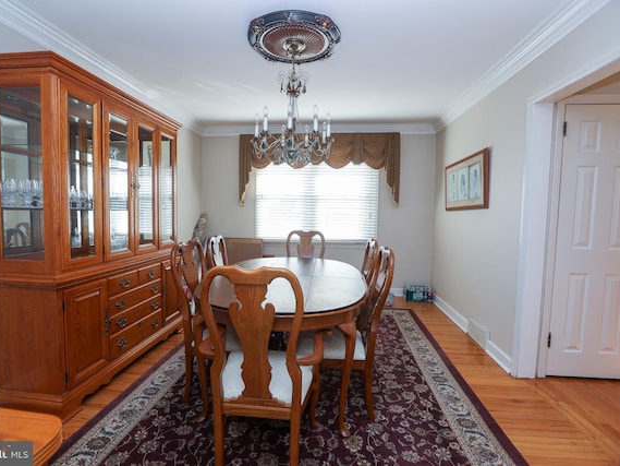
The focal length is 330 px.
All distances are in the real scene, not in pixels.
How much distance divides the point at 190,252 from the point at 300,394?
1.16m

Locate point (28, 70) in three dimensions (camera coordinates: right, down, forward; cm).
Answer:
(-155, -90, 179)

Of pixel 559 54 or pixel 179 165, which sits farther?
pixel 179 165

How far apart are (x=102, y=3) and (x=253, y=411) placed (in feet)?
7.89

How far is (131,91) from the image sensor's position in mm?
3163

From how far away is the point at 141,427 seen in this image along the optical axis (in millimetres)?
1860

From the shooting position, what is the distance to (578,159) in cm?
235

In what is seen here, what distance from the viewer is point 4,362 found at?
1.93 m

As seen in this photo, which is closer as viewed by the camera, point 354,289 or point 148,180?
point 354,289

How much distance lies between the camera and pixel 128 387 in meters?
2.26

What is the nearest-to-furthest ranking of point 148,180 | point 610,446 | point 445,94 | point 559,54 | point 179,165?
point 610,446 → point 559,54 → point 148,180 → point 445,94 → point 179,165

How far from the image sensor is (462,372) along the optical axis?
257 cm

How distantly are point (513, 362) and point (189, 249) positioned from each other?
8.28 ft

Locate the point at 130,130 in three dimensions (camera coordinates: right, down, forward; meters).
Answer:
(-1.38, -0.79, 2.51)

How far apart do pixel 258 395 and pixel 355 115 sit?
11.7 feet

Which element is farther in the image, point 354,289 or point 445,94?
point 445,94

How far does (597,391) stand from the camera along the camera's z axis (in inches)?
91.7

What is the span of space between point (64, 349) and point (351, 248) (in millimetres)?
3540

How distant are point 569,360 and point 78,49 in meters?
4.36

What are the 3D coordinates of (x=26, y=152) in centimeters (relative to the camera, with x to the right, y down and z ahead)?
(-166, -47, 191)

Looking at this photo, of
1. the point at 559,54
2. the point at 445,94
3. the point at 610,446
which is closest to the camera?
the point at 610,446

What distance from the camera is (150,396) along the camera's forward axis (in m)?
2.16

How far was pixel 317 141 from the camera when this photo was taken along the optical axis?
7.99 ft
